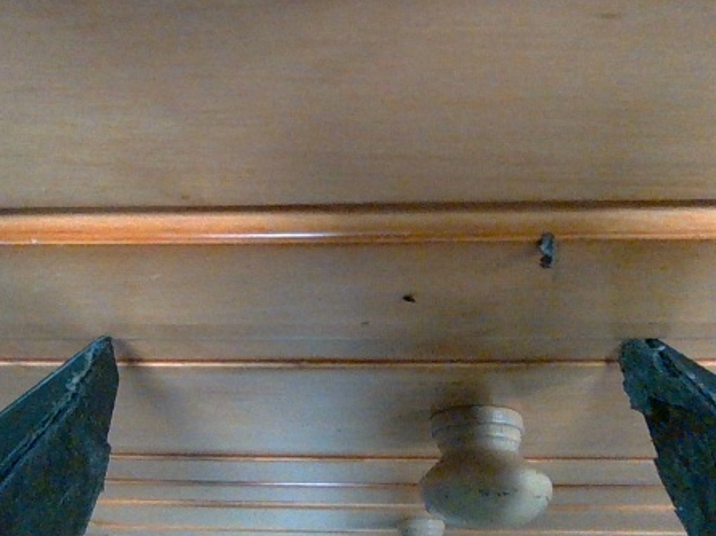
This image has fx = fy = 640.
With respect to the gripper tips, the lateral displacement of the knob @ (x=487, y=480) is 2.3 centimeters right.
